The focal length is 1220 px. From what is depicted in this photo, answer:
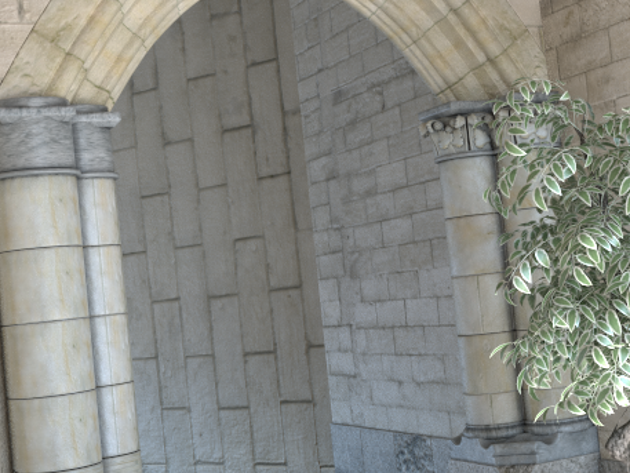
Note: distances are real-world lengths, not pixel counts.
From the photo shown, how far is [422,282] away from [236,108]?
207 cm

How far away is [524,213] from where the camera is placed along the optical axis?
4660mm

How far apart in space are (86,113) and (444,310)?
7.24ft

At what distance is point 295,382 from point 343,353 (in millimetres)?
512

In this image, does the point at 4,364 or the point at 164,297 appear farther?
the point at 164,297

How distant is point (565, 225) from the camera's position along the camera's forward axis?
11.7 feet

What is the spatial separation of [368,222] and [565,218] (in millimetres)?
2807

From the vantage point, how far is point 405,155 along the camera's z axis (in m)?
5.94

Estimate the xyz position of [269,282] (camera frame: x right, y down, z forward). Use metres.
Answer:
(-0.27, 0.27, 7.29)

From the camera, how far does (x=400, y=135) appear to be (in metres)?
5.98

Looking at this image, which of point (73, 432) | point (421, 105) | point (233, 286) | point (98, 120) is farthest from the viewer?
point (233, 286)

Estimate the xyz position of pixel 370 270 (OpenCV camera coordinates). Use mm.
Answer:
(291, 180, 6413)

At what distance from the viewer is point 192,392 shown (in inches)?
304

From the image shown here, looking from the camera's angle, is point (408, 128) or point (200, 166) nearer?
point (408, 128)

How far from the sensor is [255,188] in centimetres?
734

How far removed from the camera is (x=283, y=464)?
7.27 metres

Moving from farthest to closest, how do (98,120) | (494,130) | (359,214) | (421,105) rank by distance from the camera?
(359,214)
(421,105)
(494,130)
(98,120)

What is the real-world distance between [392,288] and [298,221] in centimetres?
112

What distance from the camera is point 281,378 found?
7255 millimetres

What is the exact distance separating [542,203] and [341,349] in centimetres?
359

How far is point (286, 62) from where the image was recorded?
23.5ft

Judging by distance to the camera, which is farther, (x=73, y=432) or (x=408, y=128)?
(x=408, y=128)

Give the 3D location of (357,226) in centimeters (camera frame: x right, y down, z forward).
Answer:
(23, -5, 651)
